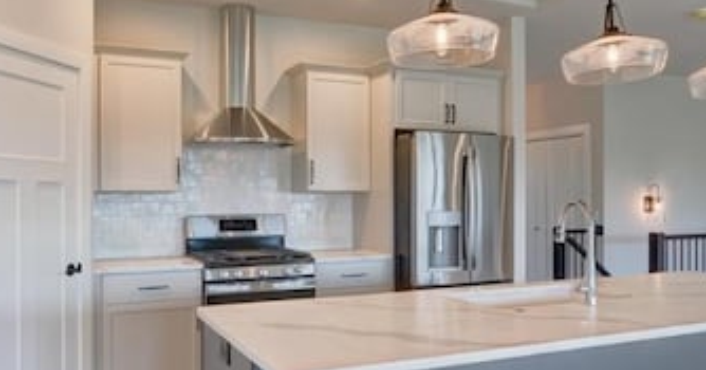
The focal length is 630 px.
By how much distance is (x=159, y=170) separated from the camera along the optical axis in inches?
160

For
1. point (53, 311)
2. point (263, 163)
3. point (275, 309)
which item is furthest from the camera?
point (263, 163)

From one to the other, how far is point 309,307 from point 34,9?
6.89ft

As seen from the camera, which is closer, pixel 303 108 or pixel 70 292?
pixel 70 292

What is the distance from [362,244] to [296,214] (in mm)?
548

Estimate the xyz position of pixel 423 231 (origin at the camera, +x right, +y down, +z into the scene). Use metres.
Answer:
(0.49, 0.33, 4.36)

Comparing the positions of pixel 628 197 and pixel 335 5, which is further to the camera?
pixel 628 197

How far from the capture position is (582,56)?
274cm

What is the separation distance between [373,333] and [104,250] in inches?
113

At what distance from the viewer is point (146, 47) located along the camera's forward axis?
4.32 metres

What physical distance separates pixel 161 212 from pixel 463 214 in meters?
2.12

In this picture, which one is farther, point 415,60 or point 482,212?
point 482,212

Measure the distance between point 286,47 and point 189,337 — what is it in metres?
2.25

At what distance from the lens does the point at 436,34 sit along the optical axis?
7.91 feet

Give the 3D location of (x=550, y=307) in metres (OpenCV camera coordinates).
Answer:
(0.75, 0.47, 2.37)

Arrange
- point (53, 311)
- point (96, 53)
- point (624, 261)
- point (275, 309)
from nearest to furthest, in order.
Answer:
point (275, 309) < point (53, 311) < point (96, 53) < point (624, 261)

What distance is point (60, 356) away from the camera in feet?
10.5

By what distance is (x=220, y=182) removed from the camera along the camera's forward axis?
4562 millimetres

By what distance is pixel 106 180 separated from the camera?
155 inches

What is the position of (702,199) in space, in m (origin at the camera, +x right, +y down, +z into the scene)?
(4.07, 0.19, 7.43)

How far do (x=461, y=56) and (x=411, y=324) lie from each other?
1164 mm

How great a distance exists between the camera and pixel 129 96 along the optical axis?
399cm

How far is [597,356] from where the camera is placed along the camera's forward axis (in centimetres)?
218
